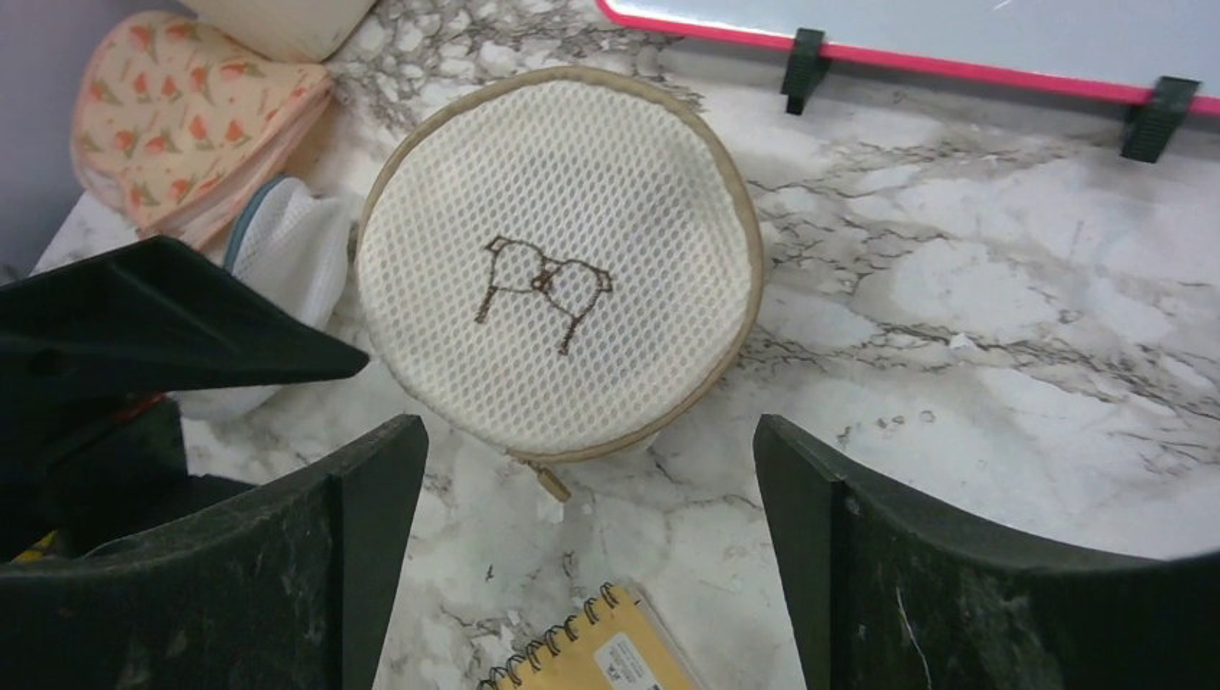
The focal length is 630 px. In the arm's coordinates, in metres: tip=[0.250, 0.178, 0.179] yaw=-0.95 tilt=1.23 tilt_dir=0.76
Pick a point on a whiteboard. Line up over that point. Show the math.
Whiteboard: pixel (1091, 49)
Going straight down, the gripper lands at: (729, 492)
Error right in the image ≈ 0.171 m
Error up in the image ≈ 0.165 m
Image right, in the arm's axes = (cos(yaw), sin(yaw)) = (cos(-0.95), sin(-0.95)) = (0.582, -0.813)
Image up, in the arm's axes = (-sin(yaw), cos(yaw)) = (0.813, 0.582)
Move = error right * image right + error up * image up = 0.171 * (0.582, -0.813) + 0.165 * (0.813, 0.582) = (0.234, -0.043) m
Target = tip + move = (0.250, 0.178) + (0.234, -0.043) = (0.484, 0.135) m
Distance to move = sqrt(0.234^2 + (-0.043)^2) = 0.238 m
Lined up before the move (within 0.02 m)? 0.238 >= 0.02, so no
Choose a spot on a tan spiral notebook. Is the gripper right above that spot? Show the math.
Tan spiral notebook: pixel (612, 650)
Going straight down, the gripper lands at: (729, 492)
Error right in the image ≈ -0.057 m
Error up in the image ≈ -0.069 m
Image right, in the arm's axes = (cos(yaw), sin(yaw)) = (cos(-0.95), sin(-0.95)) = (0.582, -0.813)
Image up, in the arm's axes = (-sin(yaw), cos(yaw)) = (0.813, 0.582)
Move = error right * image right + error up * image up = -0.057 * (0.582, -0.813) + (-0.069) * (0.813, 0.582) = (-0.089, 0.006) m
Target = tip + move = (0.250, 0.178) + (-0.089, 0.006) = (0.161, 0.184) m
Distance to move = sqrt((-0.089)^2 + 0.006^2) = 0.089 m
Lined up (within 0.02 m)? 0.089 >= 0.02, so no
